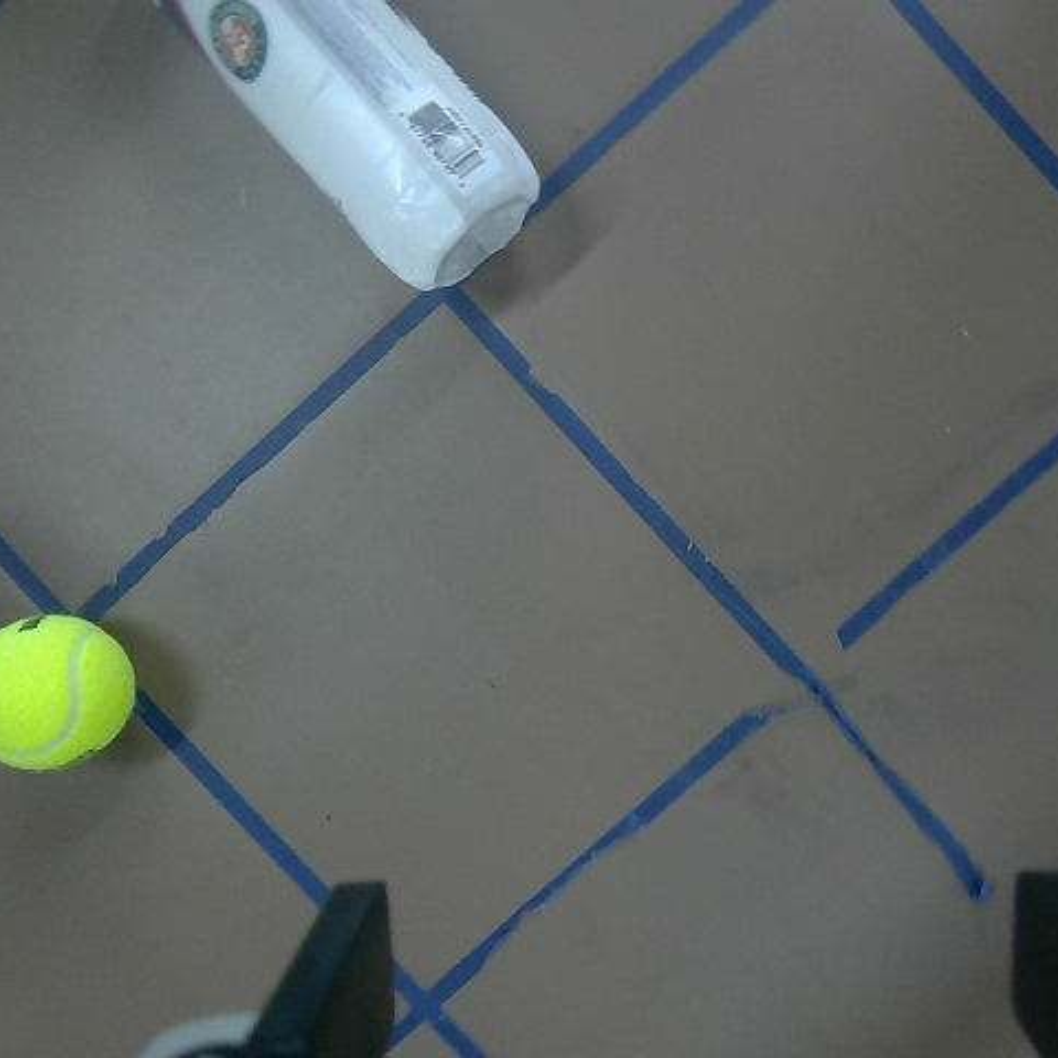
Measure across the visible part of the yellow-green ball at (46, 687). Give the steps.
Real size ≈ 6.4 cm
Edges: (46, 616), (46, 768)
Size in the image = 768 - 616 = 152 px
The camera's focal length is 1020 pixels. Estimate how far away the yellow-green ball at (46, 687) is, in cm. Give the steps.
Depth = focal length · real size / size in the image = 1020 · 6.4 / 152 = 42.9 cm
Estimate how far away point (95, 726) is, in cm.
43.7
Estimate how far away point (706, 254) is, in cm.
46.5
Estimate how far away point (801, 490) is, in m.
0.468
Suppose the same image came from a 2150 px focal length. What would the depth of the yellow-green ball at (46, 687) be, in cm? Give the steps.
Depth = focal length · real size / size in the image = 2150 · 6.4 / 152 = 90.5 cm
